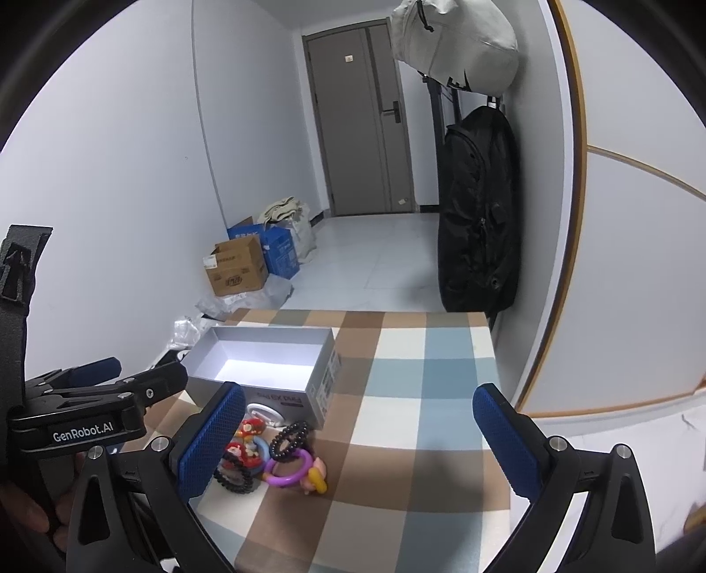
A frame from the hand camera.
Can you tell me which is farther away, the spot at (295, 236) or the spot at (464, 369)?
spot at (295, 236)
By how much does the camera's distance to the spot at (327, 227) exceed its distance to the spot at (446, 240) (m)?
1.837
Is the separation between the spot at (258, 303) and the camera under 2.5 meters? Reply YES or NO.
YES
What distance separates the spot at (434, 116) from the camera (m)?
0.778
How much distance separates the camera from the spot at (253, 281) (m)?
1.193
Length of the straight line joining the spot at (327, 227) and the spot at (258, 303) (m)?
1.390
